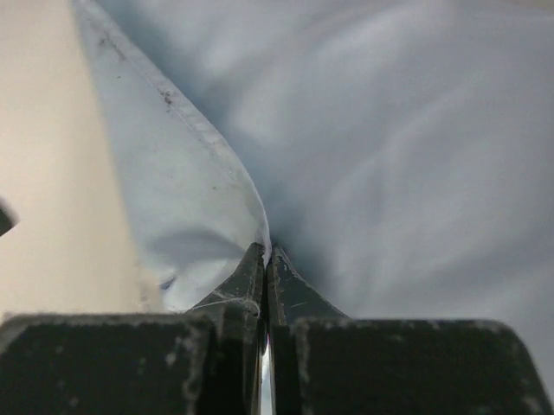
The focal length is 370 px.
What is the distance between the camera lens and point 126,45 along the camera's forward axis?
262 millimetres

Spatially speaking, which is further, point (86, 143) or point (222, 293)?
point (86, 143)

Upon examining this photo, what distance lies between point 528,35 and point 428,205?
0.527ft

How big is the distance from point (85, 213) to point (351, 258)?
0.22m

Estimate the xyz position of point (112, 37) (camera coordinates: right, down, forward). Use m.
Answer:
(-0.119, -0.123, 0.262)

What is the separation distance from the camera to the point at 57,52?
0.27 m

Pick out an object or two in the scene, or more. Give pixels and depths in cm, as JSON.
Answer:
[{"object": "blue cloth", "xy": [432, 130], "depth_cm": 30.2}]

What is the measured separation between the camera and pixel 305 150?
29.3cm

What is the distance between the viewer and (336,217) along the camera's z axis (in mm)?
304

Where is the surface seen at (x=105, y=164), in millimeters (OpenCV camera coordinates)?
(-137, -34, 286)

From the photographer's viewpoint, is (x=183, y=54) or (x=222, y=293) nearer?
(x=222, y=293)

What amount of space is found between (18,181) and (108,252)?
8.8 centimetres

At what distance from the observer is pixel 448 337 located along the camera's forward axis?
1.28 inches

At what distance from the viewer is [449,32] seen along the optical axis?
29.5 cm

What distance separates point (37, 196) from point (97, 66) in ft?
0.37

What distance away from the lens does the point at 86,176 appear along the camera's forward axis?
28.6cm

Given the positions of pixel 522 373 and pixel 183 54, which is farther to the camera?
pixel 183 54

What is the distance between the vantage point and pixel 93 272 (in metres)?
0.30
